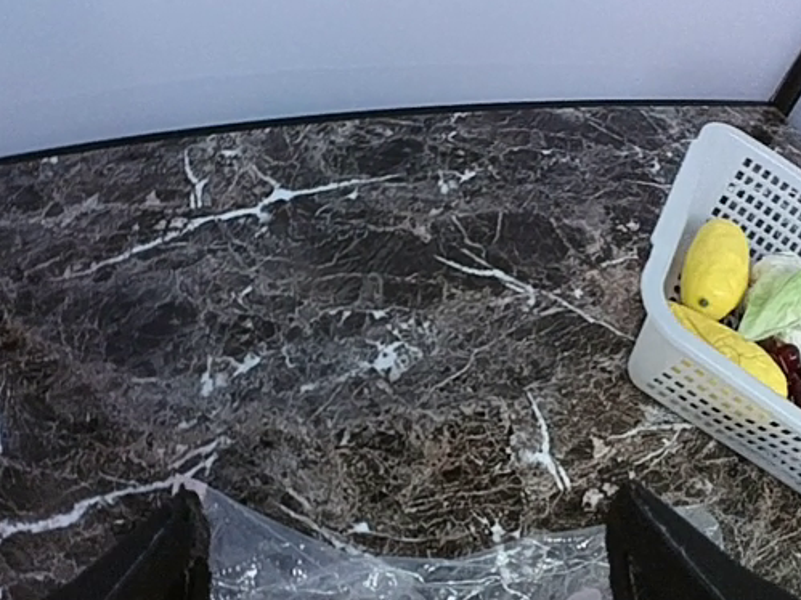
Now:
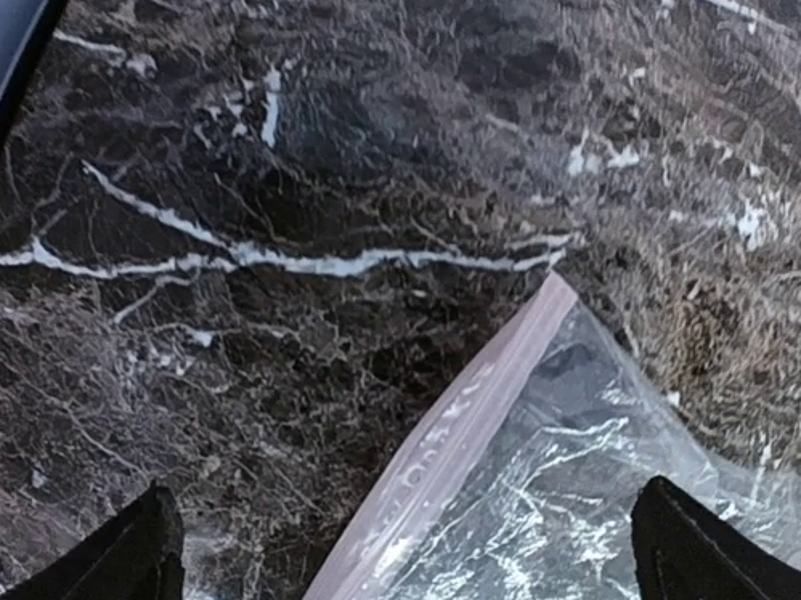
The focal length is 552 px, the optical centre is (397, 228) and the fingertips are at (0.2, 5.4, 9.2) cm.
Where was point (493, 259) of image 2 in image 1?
[163, 479]
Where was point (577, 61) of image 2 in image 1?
[192, 307]
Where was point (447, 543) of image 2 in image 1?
out of view
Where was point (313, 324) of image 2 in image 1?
[59, 564]
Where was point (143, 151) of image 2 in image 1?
out of view
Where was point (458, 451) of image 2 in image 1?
out of view
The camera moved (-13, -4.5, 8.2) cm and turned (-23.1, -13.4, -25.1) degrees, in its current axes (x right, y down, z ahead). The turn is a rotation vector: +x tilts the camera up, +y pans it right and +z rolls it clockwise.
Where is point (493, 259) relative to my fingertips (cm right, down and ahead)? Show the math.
Match in image 1: (163, 479)
Lens distortion: too large to triangulate
Estimated depth ≈ 24.3 cm
Right of the camera = (x - centre x) × depth / focal length = (493 - 397) × 24.3 / 552 = 4.2 cm
Down from the camera = (y - centre y) × depth / focal length = (259 - 228) × 24.3 / 552 = 1.4 cm
Offset = (right, down, depth) - fingertips = (4.2, 1.4, 24.3) - (0.2, 5.4, 9.2) = (4.0, -4.0, 15.1) cm
If I closed now, would that point be between the fingertips? no
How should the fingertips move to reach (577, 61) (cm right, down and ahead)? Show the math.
Match in image 1: (192, 307)
Lens distortion: too large to triangulate
Estimated depth ≈ 27.5 cm
Right of the camera ≈ 9.6 cm
Down from the camera ≈ -8.9 cm
Offset = (right, down, depth) - fingertips = (9.6, -8.9, 27.5) - (0.2, 5.4, 9.2) = (9.4, -14.3, 18.3) cm
If I closed now, would that point be between the fingertips? no
